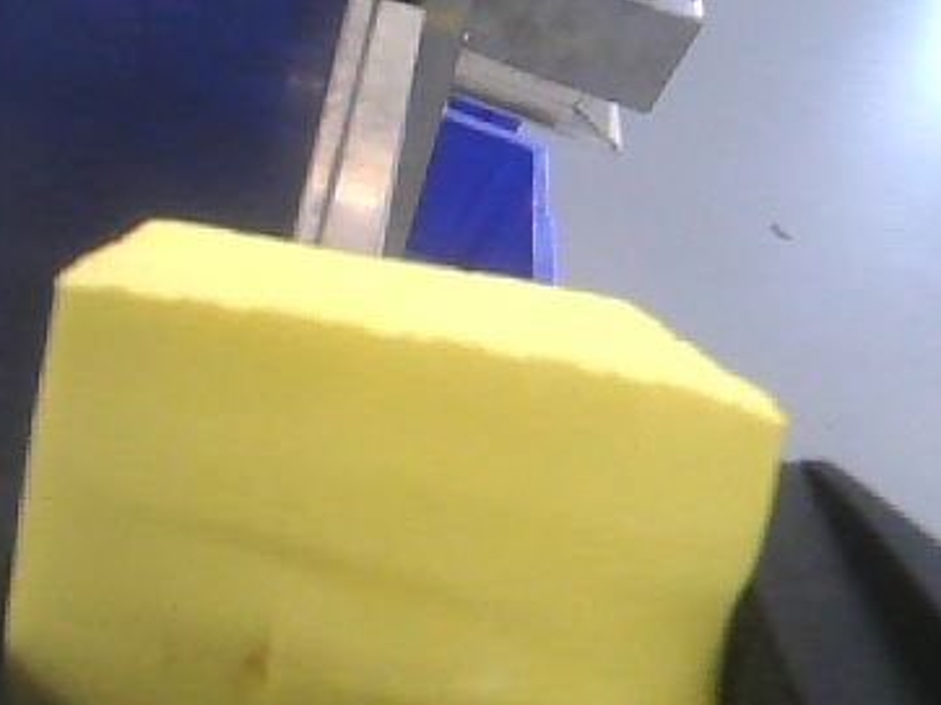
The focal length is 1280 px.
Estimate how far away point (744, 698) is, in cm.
8.7
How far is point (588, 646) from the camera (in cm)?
8.7
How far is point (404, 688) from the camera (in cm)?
8.7
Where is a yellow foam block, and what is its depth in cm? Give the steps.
Pixel: (391, 539)
Edge pixels: (21, 531), (719, 645)
Apparent span = sqrt((719 - 21)^2 + (645 - 531)^2) = 707 px
Physical span ≈ 4.9 cm
Depth = focal length * physical span / apparent span = 1280 * 4.9 / 707 = 8.9 cm
